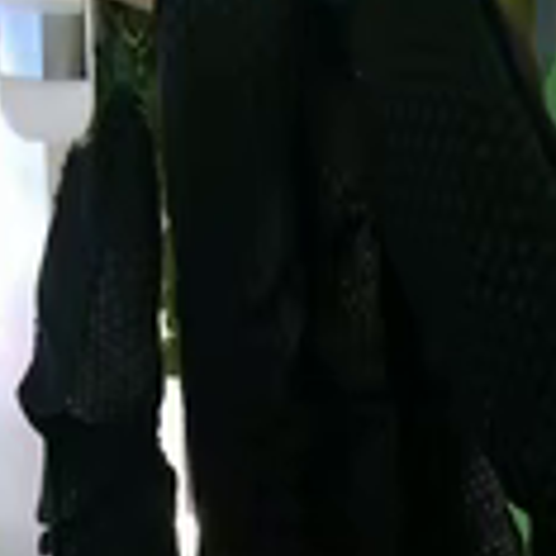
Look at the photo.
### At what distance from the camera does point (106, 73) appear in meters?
2.79 metres

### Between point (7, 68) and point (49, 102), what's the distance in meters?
0.27 metres

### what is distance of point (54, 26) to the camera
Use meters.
2.54 metres

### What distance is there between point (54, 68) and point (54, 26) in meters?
0.11 metres

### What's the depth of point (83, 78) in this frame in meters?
2.53 metres

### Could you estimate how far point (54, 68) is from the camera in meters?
2.55 metres

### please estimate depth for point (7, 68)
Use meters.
2.61 metres

